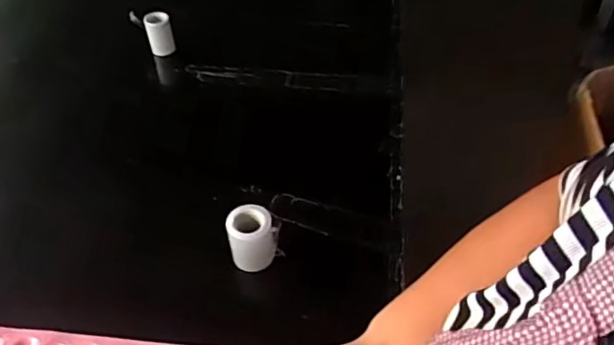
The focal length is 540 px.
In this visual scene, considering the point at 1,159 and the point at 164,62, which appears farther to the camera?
the point at 164,62

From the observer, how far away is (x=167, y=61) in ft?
3.18

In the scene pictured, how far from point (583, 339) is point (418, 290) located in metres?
0.23

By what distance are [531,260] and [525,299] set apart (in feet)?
0.08

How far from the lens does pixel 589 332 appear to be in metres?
0.24

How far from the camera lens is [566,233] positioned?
0.992ft

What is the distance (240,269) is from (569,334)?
438 millimetres

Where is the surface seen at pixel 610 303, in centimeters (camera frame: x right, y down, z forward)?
(13.5, 5.8, 24.1)

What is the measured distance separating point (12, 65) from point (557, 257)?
3.216 feet

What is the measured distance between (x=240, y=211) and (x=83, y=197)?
15.80 inches

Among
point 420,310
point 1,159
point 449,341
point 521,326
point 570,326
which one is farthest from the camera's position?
point 1,159

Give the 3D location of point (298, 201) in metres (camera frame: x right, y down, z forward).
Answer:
(-0.011, 0.037, 0.714)

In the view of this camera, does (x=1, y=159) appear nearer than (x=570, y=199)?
No

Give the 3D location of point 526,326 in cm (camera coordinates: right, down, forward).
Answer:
(11.2, 7.8, 27.7)

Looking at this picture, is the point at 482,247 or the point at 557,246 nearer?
the point at 557,246

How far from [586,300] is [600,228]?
56 millimetres

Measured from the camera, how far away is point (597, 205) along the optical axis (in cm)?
29.7

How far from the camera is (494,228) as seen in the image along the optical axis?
46.8cm

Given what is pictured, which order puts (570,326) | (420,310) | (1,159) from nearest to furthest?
(570,326)
(420,310)
(1,159)

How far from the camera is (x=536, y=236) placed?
442 mm

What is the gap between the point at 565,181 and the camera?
1.413ft

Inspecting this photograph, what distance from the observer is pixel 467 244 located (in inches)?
18.51

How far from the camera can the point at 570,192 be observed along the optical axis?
0.41 m
